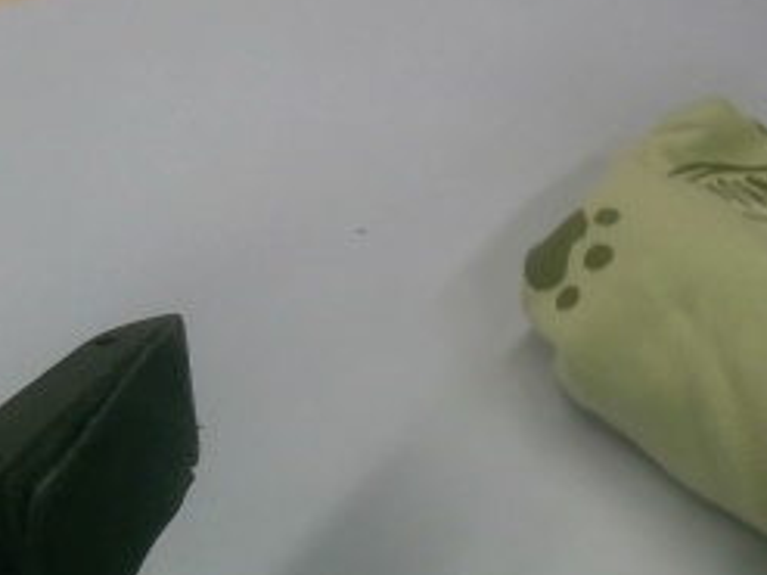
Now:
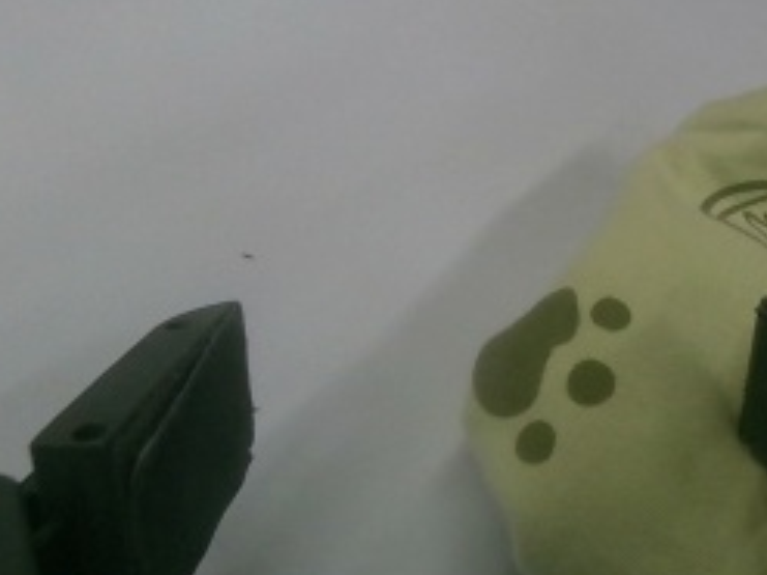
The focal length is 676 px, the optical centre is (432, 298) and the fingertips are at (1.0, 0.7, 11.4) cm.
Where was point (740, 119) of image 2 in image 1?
[686, 121]
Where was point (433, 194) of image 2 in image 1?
[480, 187]
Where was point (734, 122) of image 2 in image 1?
[683, 124]
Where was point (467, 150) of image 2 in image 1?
[501, 158]
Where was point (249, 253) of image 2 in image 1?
[363, 229]
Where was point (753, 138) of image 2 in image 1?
[695, 133]
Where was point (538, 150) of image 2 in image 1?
[553, 155]
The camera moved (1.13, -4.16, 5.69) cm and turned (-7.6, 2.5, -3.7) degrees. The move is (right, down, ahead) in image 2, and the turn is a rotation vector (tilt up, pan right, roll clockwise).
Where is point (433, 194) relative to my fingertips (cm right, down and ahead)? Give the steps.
Same point in image 1: (480, 187)
Lens distortion: small
Corrected for the turn = (480, 187) rotated by (7.6, -2.5, 3.7) degrees = (462, 95)
Parallax in y = 95 - 194 = -99 px
Pixels from centre = 95 - 298 = -203 px
Depth = (focal length · move down - pixels from centre · move ahead) / parallax = (676 · (-4.16) - (-203) · 5.69) / (-99) = (-2812.16 - (-1155.07)) / (-99) = -1657.09 / (-99) = 16.7 cm
Right of the camera = (x - centre x) · depth / focal length = (433 - 432) · 16.7 / 676 = 0.0 cm
Down from the camera = (y - centre y) · depth / focal length = (194 - 298) · 16.7 / 676 = -2.6 cm
Offset = (right, down, depth) - fingertips = (0.0, -2.6, 16.7) - (1.0, 0.7, 11.4) = (-1.0, -3.3, 5.3) cm
Between the fingers? no
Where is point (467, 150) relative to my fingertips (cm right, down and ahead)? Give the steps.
Same point in image 1: (501, 158)
Lens distortion: small
Corrected for the turn = (501, 158) rotated by (7.6, -2.5, 3.7) degrees = (485, 66)
Parallax in y = 66 - 150 = -84 px
Pixels from centre = 66 - 298 = -232 px
Depth = (focal length · move down - pixels from centre · move ahead) / parallax = (676 · (-4.16) - (-232) · 5.69) / (-84) = (-2812.16 - (-1320.08)) / (-84) = -1492.08 / (-84) = 17.8 cm
Right of the camera = (x - centre x) · depth / focal length = (467 - 432) · 17.8 / 676 = 0.9 cm
Down from the camera = (y - centre y) · depth / focal length = (150 - 298) · 17.8 / 676 = -3.9 cm
Offset = (right, down, depth) - fingertips = (0.9, -3.9, 17.8) - (1.0, 0.7, 11.4) = (-0.1, -4.6, 6.4) cm
Between the fingers? no
